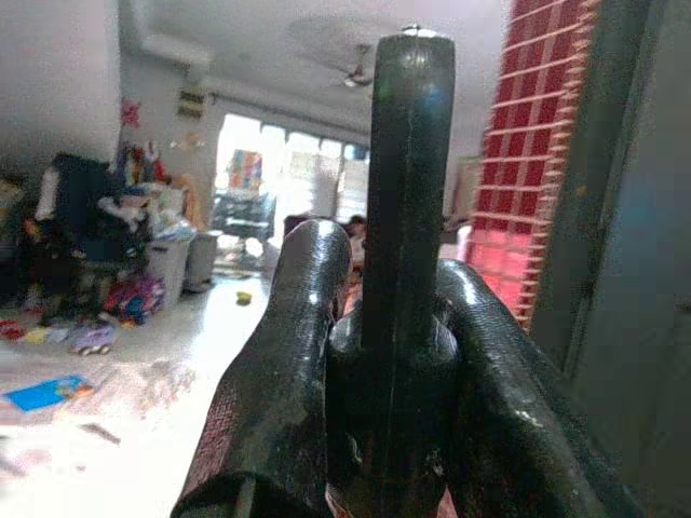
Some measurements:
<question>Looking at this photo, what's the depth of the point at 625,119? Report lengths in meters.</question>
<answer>about 0.757 m</answer>
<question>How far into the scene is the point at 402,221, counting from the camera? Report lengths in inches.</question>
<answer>about 2.4 in</answer>
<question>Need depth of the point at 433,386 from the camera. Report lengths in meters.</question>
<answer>about 0.063 m</answer>
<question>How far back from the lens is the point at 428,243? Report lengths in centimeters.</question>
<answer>about 6.1 cm</answer>
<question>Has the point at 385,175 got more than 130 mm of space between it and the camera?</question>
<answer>no</answer>
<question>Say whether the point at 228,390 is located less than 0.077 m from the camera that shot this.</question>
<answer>yes</answer>
